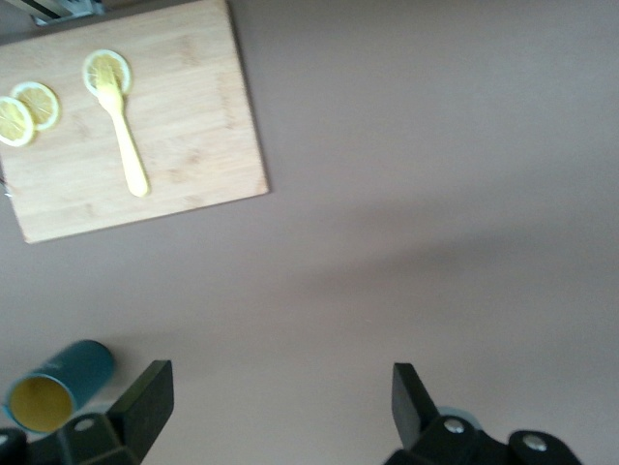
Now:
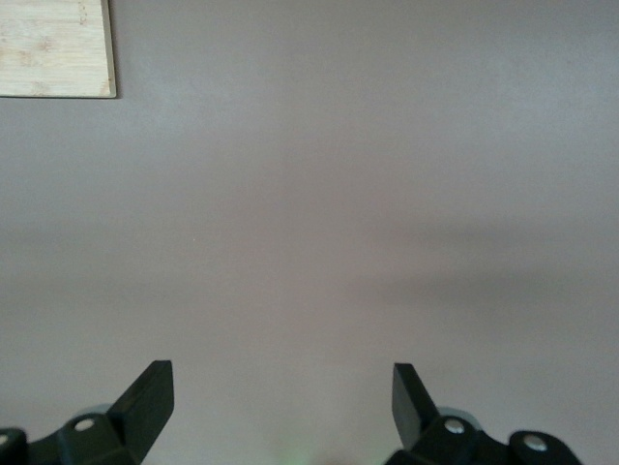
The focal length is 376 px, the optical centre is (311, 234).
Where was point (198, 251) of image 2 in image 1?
[378, 331]
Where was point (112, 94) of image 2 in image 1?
[267, 190]
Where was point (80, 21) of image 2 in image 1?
[228, 125]
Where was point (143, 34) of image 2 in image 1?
[289, 122]
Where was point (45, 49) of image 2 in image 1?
[195, 162]
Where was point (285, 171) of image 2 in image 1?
[459, 228]
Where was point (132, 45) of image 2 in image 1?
[279, 135]
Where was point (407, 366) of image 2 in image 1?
on the gripper
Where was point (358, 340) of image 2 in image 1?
[564, 388]
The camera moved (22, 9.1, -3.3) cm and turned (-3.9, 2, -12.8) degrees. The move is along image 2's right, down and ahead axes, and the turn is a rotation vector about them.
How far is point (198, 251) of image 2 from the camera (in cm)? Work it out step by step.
Match in image 1: (378, 331)
Lens distortion: small
With the camera's turn undone = (378, 331) rotated by (3.9, -2, 12.8) degrees = (344, 315)
Disparity in x = 344 − 198 = 146 px
Pixels from centre = 344 − 311 = 33 px
Depth = (focal length × move right − pixels from centre × move ahead) / disparity = (376 × 22 − 33 × (-3.3)) / 146 = (8272 − (-108.9)) / 146 = 8380.9 / 146 = 57.4 cm
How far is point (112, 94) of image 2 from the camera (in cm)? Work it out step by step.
Match in image 1: (267, 190)
Lens distortion: small
With the camera's turn undone = (267, 190) rotated by (3.9, -2, 12.8) degrees = (267, 153)
Disparity in x = 267 − 112 = 155 px
Pixels from centre = 267 − 311 = -44 px
Depth = (focal length × move right − pixels from centre × move ahead) / disparity = (376 × 22 − (-44) × (-3.3)) / 155 = (8272 − 145.2) / 155 = 8126.8 / 155 = 52.4 cm
